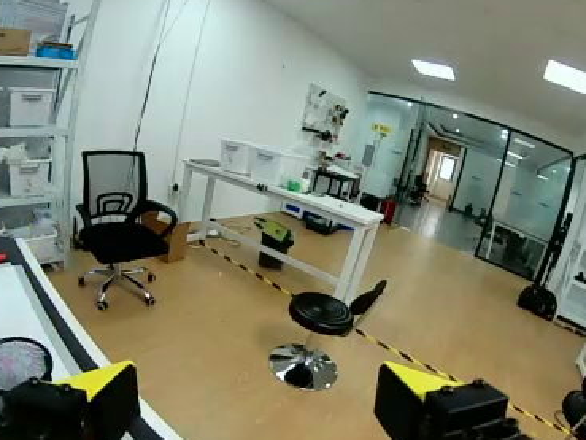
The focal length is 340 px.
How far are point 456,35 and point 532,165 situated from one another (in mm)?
3222

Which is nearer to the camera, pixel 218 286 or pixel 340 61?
pixel 218 286

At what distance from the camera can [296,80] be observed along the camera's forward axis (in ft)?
13.887

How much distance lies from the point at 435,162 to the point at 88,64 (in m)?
5.772

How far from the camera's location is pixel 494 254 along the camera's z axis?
5263mm

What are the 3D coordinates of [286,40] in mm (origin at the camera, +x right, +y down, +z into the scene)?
(-19, -2298, 3852)

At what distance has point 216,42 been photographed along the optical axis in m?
3.011

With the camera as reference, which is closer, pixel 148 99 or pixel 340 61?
pixel 148 99

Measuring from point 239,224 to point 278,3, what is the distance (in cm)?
276.2

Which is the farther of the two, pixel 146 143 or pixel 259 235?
pixel 259 235

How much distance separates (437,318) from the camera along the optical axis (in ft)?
8.656

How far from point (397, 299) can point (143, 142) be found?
2660mm

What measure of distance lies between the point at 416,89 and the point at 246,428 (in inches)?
244.91

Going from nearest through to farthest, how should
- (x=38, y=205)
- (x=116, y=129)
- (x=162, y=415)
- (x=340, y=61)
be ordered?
(x=162, y=415)
(x=38, y=205)
(x=116, y=129)
(x=340, y=61)

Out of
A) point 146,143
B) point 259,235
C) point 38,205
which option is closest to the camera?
point 38,205

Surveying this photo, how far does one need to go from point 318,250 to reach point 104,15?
3210 millimetres

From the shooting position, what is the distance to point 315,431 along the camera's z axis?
125.3 cm

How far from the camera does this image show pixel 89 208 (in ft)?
5.480

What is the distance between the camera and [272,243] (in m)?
2.796

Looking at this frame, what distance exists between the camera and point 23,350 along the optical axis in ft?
0.803

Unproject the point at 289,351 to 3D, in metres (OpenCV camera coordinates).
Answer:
(-0.006, 0.736, 1.778)

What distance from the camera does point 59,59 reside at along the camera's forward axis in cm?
137.2

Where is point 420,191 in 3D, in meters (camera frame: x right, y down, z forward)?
(2.373, -0.555, 5.918)
